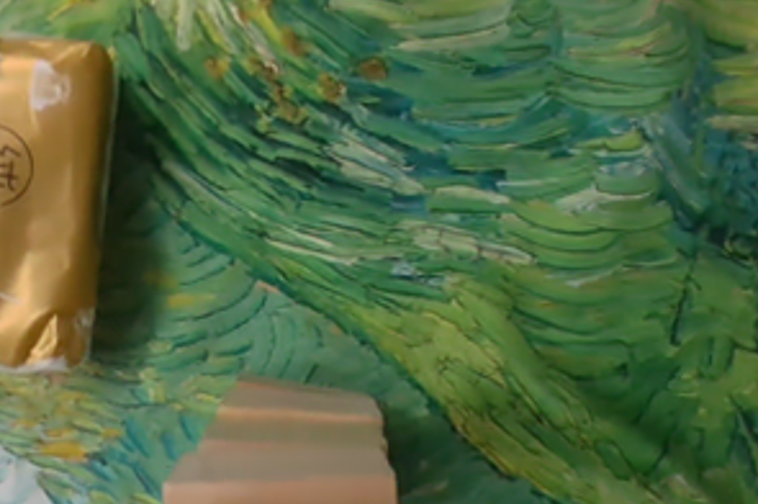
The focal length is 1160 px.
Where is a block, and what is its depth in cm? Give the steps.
Location: (235, 479)
Edges: (165, 482), (393, 473)
Size in pixels = √((393 - 165)² + (482 - 473)²) = 228 px
Real size ≈ 6.0 cm
Depth = focal length × real size / size in pixels = 1160 × 6.0 / 228 = 30.5 cm
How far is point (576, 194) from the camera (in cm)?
53.0
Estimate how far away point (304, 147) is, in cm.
52.7
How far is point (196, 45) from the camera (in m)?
0.525
